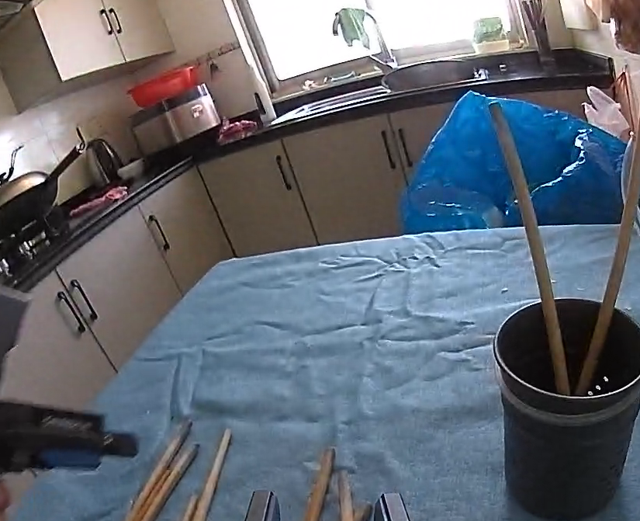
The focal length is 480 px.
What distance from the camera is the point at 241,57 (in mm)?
2027

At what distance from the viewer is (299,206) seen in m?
1.694

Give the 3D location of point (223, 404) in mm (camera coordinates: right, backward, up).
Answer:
(-87, -403, -125)

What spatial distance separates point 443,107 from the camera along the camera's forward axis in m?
1.380

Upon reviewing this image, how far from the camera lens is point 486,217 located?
77.5 cm

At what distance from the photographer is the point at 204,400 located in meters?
0.417

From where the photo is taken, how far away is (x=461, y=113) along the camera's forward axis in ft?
2.487

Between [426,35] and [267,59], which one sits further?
[267,59]

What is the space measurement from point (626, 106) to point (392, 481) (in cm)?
122.8

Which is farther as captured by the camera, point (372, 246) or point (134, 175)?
point (134, 175)

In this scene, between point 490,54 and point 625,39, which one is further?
point 490,54

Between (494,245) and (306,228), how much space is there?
1240 mm

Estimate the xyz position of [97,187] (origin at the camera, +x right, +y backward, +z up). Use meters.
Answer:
(-0.917, -1.838, 0.349)

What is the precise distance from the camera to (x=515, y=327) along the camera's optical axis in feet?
0.767

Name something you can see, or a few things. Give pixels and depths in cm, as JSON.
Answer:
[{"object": "holder", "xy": [572, 420], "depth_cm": 17.7}]

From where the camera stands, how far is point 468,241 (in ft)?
1.797

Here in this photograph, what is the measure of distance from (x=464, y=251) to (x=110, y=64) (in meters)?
1.732

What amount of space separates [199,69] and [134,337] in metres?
1.375
